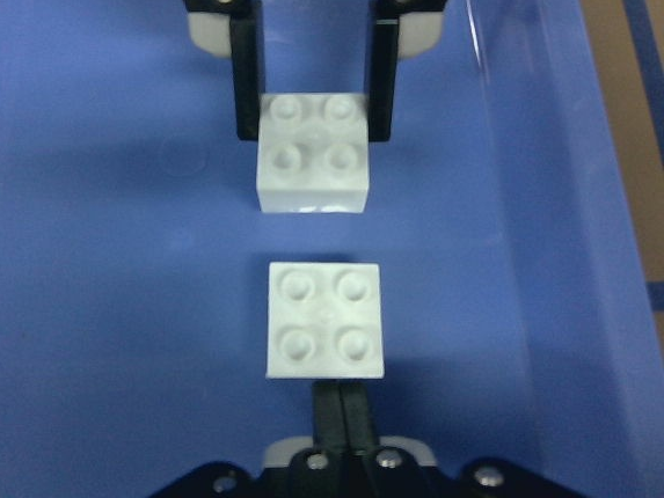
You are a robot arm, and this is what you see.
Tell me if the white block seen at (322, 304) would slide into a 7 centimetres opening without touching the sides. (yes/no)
Yes.
